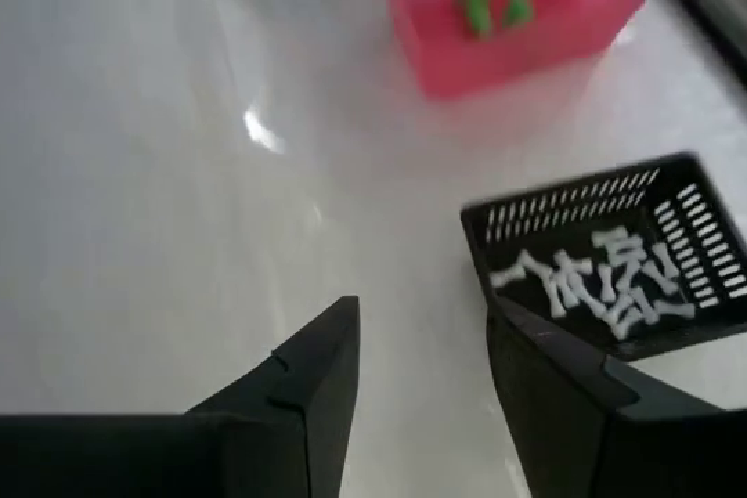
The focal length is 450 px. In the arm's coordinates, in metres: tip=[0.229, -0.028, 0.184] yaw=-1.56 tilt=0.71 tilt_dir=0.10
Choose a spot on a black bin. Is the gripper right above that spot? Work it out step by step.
Black bin: pixel (653, 198)
Spot straight below the gripper: (431, 380)
Offset right in the image ≈ 0.154 m
Offset up in the image ≈ 0.116 m
Image right, in the arm's axes = (cos(yaw), sin(yaw)) = (cos(-1.56), sin(-1.56)) = (0.011, -1.000)
Image up, in the arm's axes = (-sin(yaw), cos(yaw)) = (1.000, 0.011)
Move = offset right * image right + offset up * image up = 0.154 * (0.011, -1.000) + 0.116 * (1.000, 0.011) = (0.118, -0.153) m
New position = tip + move = (0.229, -0.028) + (0.118, -0.153) = (0.347, -0.181) m
Distance to move = sqrt(0.118^2 + (-0.153)^2) = 0.193 m
Lined up (within 0.02 m)? 0.193 >= 0.02, so no
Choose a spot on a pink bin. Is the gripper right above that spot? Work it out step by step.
Pink bin: pixel (459, 62)
Spot straight below the gripper: (431, 380)
Offset right in the image ≈ 0.026 m
Offset up in the image ≈ 0.217 m
Image right, in the arm's axes = (cos(yaw), sin(yaw)) = (cos(-1.56), sin(-1.56)) = (0.011, -1.000)
Image up, in the arm's axes = (-sin(yaw), cos(yaw)) = (1.000, 0.011)
Move = offset right * image right + offset up * image up = 0.026 * (0.011, -1.000) + 0.217 * (1.000, 0.011) = (0.217, -0.024) m
New position = tip + move = (0.229, -0.028) + (0.217, -0.024) = (0.446, -0.052) m
Distance to move = sqrt(0.217^2 + (-0.024)^2) = 0.218 m
Lined up (within 0.02 m)? 0.218 >= 0.02, so no
